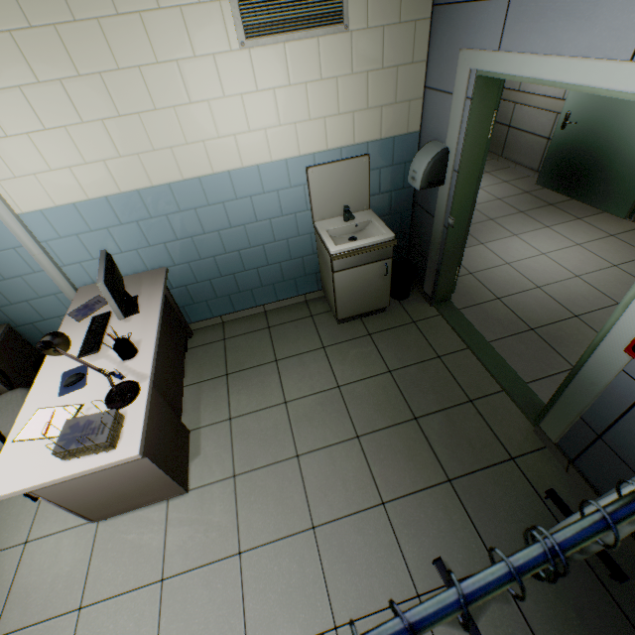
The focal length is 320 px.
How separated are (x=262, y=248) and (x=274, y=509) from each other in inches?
90.6

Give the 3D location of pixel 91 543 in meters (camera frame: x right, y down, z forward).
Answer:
(-1.58, 1.58, 2.22)

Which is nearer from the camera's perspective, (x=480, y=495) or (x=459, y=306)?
(x=480, y=495)

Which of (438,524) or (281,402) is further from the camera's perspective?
(281,402)

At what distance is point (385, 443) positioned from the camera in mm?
2490

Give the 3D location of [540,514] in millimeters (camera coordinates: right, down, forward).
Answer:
(1436, 1270, 2047)

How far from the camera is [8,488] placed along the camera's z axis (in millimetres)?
1662

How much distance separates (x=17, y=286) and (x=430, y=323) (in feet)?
12.9

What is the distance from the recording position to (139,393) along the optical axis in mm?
2010

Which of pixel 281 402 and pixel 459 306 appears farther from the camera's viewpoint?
pixel 459 306

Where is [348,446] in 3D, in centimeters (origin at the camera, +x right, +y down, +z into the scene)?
(25, 102, 250)

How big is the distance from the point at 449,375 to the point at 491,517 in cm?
111

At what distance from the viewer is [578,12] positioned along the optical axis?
4.70 ft

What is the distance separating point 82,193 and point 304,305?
2272mm

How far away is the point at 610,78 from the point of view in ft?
4.50

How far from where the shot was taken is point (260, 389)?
2.98 m

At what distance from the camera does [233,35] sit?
7.04ft

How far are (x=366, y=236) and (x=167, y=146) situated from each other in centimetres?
182

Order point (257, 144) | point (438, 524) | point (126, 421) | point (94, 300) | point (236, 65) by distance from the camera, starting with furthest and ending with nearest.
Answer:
point (94, 300)
point (257, 144)
point (236, 65)
point (438, 524)
point (126, 421)

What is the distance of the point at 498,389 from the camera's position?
2.71 m

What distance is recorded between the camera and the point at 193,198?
276 centimetres

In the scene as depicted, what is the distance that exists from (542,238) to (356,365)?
3207 mm

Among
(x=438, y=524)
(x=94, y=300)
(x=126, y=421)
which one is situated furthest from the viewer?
(x=94, y=300)
